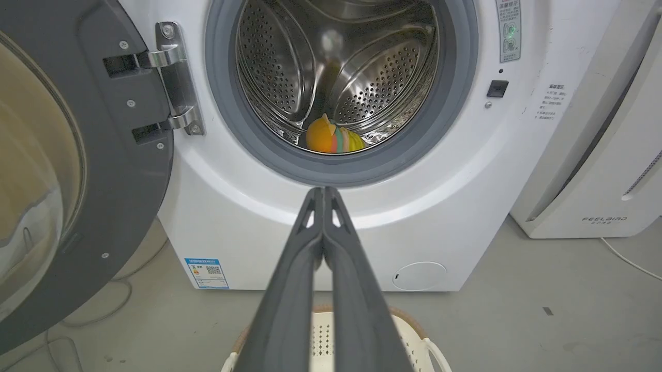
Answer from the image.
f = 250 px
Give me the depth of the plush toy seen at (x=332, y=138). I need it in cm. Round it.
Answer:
54
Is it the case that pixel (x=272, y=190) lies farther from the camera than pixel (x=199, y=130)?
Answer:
yes
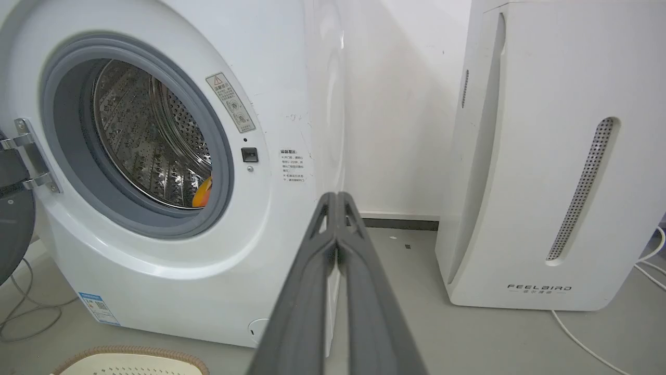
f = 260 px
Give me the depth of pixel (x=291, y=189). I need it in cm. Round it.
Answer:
37
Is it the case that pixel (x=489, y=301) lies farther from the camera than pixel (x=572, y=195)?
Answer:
yes
